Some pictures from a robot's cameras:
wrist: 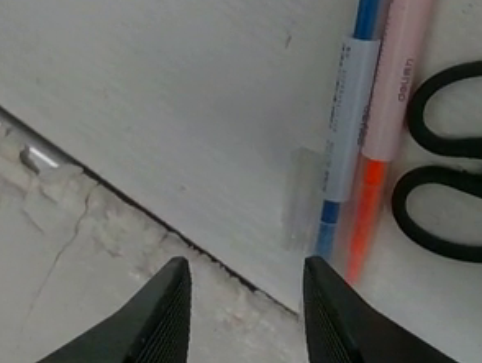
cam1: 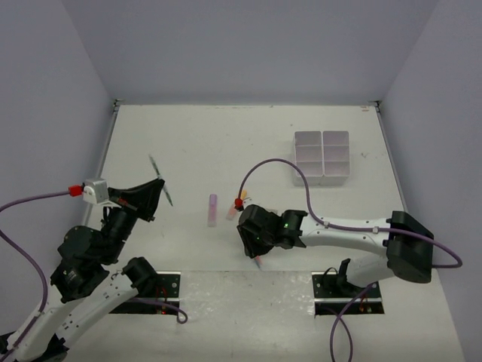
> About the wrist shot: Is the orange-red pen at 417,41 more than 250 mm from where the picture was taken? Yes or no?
No.
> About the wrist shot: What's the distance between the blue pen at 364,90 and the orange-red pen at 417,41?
About 19 mm.
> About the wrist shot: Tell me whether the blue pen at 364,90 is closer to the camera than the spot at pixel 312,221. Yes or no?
Yes.
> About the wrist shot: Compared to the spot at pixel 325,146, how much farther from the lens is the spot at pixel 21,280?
About 50 mm.
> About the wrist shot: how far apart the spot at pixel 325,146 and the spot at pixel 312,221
About 25 mm.
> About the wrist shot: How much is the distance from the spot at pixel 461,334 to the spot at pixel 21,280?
About 157 mm.
